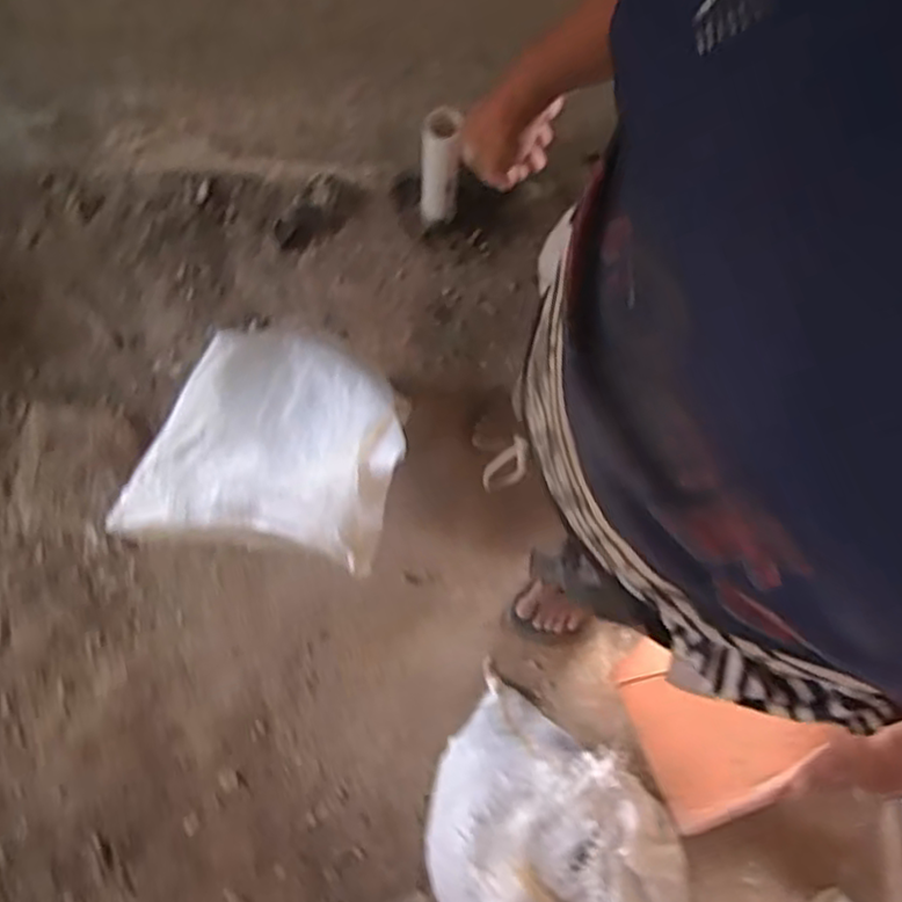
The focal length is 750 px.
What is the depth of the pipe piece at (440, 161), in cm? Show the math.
Edge pixels: (441, 107), (436, 228)
Real size ≈ 22.2 cm
Apparent size = √((441 - 436)² + (228 - 107)²) = 121 px
Depth = focal length · real size / apparent size = 750 · 22.2 / 121 = 137.6 cm
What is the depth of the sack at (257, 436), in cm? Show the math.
Edge pixels: (120, 490), (382, 530)
Real size ≈ 38.0 cm
Apparent size = √((382 - 120)² + (530 - 490)²) = 265 px
Depth = focal length · real size / apparent size = 750 · 38.0 / 265 = 107.5 cm
